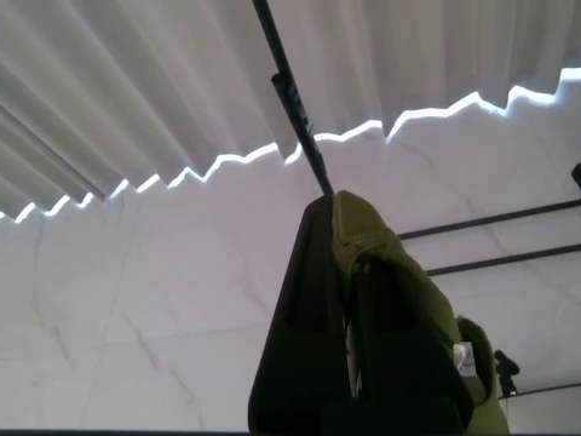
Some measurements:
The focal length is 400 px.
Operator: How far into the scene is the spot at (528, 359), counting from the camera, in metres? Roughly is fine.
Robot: 0.96
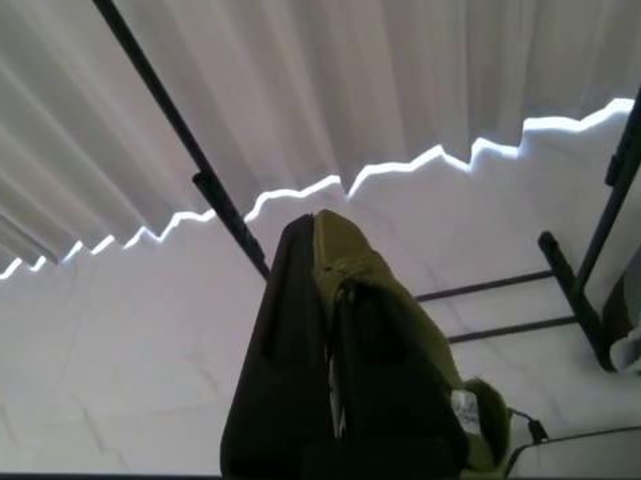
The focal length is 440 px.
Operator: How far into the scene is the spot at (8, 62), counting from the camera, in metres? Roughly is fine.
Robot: 1.13
